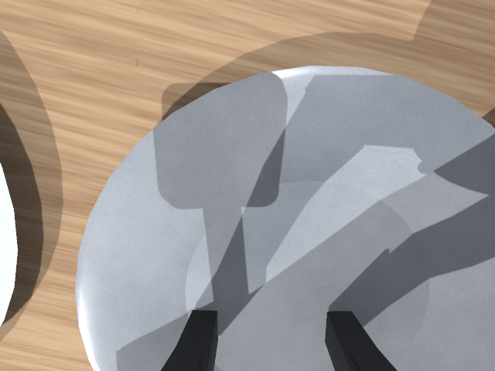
<question>Which horizontal and vertical shift centers the end effector on the plate at (x=298, y=227) (inches)?</question>
<answer>right: 0.4 in, up: 1.8 in</answer>
<question>Depth reading at the plate at (x=298, y=227) (inches)?</question>
<answer>approx. 4.4 in</answer>
<question>From the wrist camera, does pixel (x=387, y=15) show up left or right of the gripper?</question>
<answer>right</answer>
<question>What forward distance along the gripper's pointing direction separates the fingertips from pixel (x=387, y=15) (inches)?</question>
<answer>approx. 0.3 in</answer>
<question>Tell me the end-effector-frame translation to pixel (x=466, y=59). In inches, please.</question>
<answer>right: 2.8 in, up: 4.3 in, forward: 0.2 in</answer>
<question>How do I reposition the tool tip sideways and up or down so it's aimed at pixel (x=422, y=1) (inches)?</question>
<answer>right: 2.1 in, up: 5.1 in</answer>
<question>how much further does the gripper need to advance to be level with pixel (x=422, y=1)
In inches, please.</question>
<answer>approx. 0.3 in</answer>
